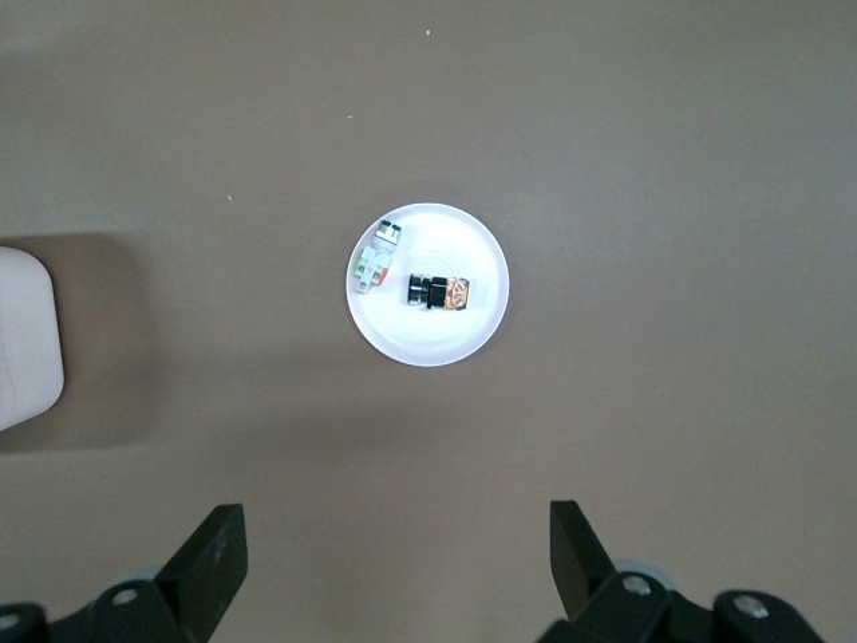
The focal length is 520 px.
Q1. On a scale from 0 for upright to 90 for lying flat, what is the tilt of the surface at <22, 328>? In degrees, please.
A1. Approximately 12°.

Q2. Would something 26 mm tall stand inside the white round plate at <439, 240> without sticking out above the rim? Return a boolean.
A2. False

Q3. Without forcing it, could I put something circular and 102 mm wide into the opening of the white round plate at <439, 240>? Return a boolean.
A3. True

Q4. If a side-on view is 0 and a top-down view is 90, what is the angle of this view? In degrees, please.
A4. Approximately 86°.

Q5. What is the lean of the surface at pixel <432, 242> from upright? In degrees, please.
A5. Approximately 88°.

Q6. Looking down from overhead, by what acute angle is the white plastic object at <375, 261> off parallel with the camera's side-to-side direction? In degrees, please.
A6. Approximately 62°.

